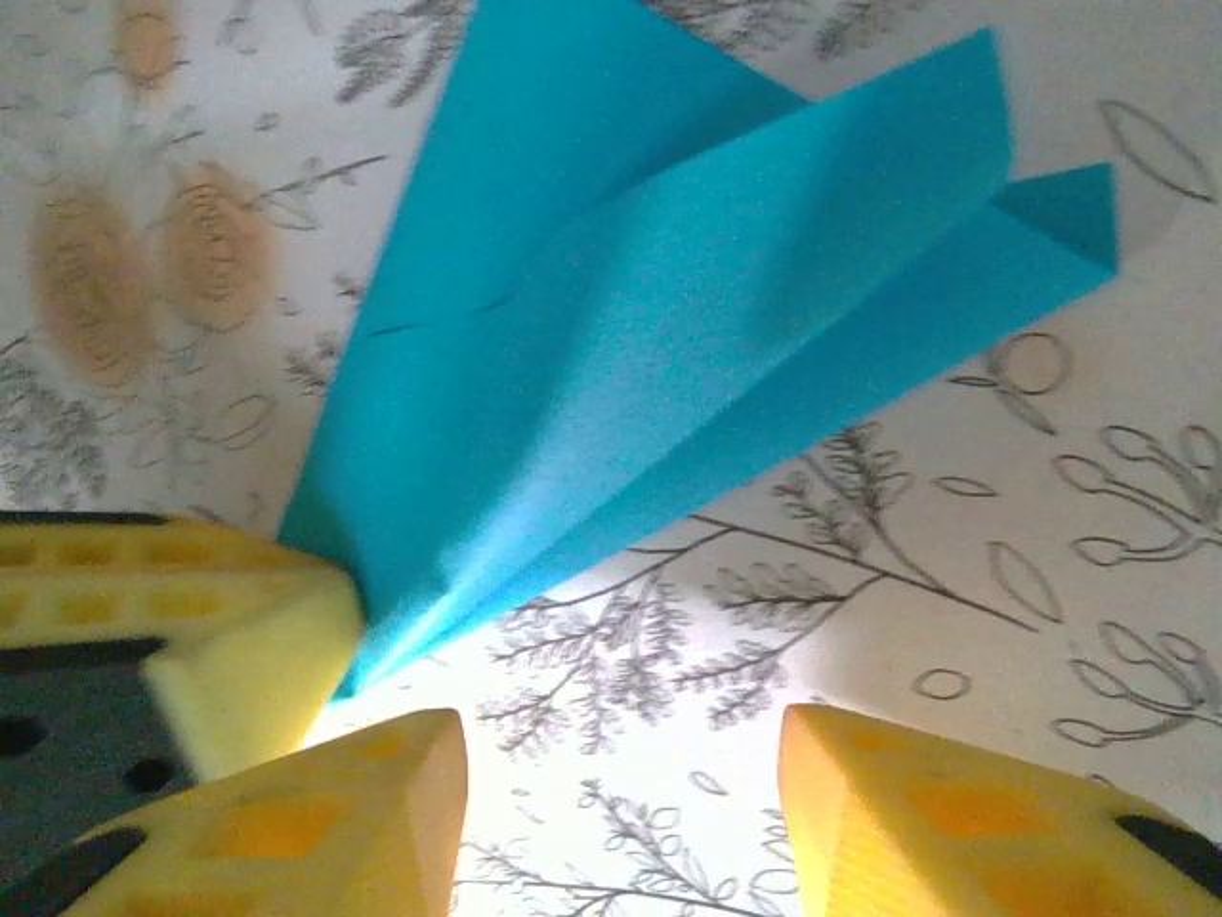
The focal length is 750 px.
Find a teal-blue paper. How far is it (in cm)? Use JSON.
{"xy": [659, 268], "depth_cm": 9.4}
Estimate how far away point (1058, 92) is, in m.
0.075
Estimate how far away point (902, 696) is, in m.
0.098
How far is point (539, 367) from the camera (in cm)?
10.6
